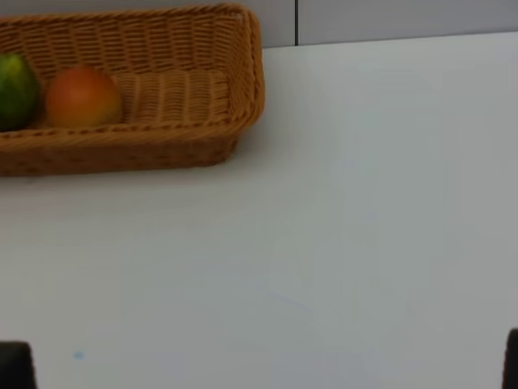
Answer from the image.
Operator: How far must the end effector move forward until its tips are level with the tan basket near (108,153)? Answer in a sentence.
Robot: The gripper's remaining advance to be level with the tan basket near (108,153) is 15.4 inches.
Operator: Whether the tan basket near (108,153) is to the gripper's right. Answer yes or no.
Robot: No
